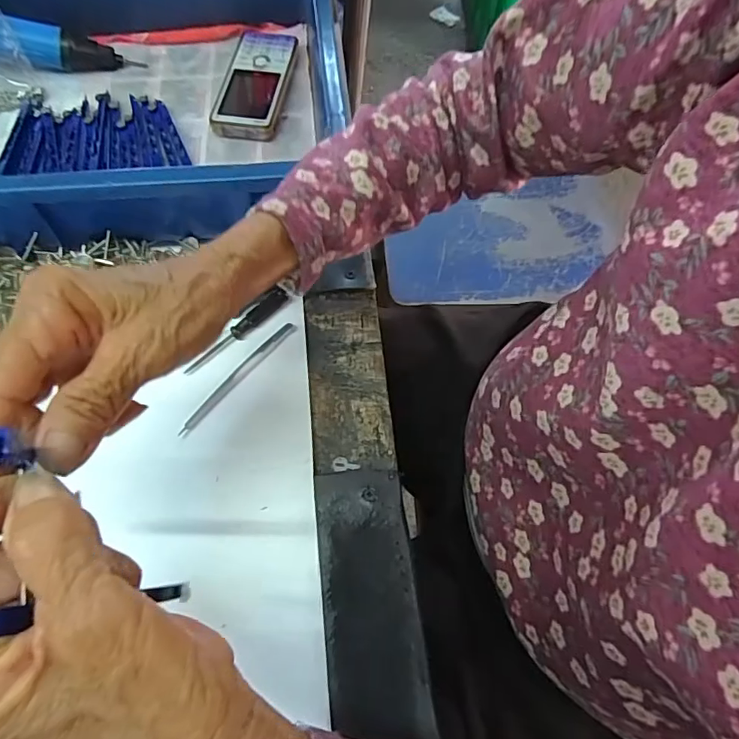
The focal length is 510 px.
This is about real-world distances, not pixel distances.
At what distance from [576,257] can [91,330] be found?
1.142 metres

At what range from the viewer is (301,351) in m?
0.353

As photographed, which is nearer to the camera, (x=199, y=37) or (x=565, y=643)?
(x=565, y=643)

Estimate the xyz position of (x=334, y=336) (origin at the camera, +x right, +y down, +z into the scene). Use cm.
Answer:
(-2.8, -2.3, 36.6)

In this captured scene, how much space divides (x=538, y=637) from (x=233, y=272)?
264 millimetres

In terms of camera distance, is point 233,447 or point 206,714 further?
point 233,447

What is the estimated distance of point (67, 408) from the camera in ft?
0.541

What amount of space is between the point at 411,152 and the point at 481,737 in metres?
0.353

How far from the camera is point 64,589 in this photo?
0.123m

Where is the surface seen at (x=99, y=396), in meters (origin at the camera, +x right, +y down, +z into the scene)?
(-0.097, 0.010, 0.169)

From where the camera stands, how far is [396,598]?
276 mm

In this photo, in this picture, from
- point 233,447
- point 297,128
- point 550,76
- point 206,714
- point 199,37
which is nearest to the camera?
point 206,714

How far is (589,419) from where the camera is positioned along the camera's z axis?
25.0cm

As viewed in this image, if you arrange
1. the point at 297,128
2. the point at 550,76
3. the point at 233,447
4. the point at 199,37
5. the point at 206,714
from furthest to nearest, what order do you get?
1. the point at 199,37
2. the point at 297,128
3. the point at 233,447
4. the point at 550,76
5. the point at 206,714

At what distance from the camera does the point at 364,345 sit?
365 mm

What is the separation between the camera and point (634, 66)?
0.219 m

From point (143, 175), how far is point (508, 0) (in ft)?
4.956

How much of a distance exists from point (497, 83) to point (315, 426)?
0.217 metres

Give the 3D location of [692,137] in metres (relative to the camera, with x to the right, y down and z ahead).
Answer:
(0.113, -0.082, 0.198)

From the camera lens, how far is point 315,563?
279 millimetres

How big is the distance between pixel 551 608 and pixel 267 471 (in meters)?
0.179

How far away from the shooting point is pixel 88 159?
1.346ft

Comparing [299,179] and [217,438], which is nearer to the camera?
[299,179]
